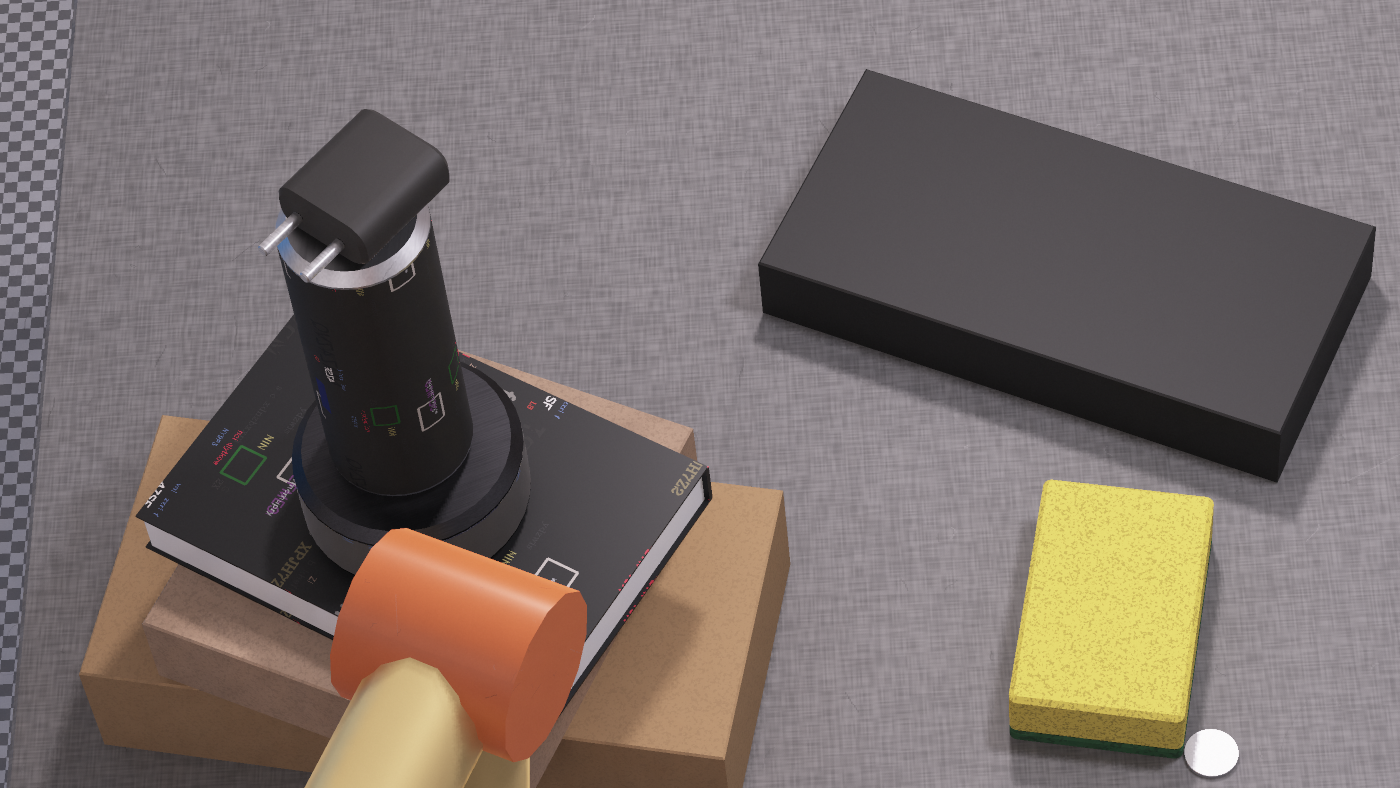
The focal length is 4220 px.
the plug at column 359, row 190 depth (m): 1.41
the coin at column 1211, row 753 depth (m): 1.61
the box at column 1069, row 273 depth (m): 1.70
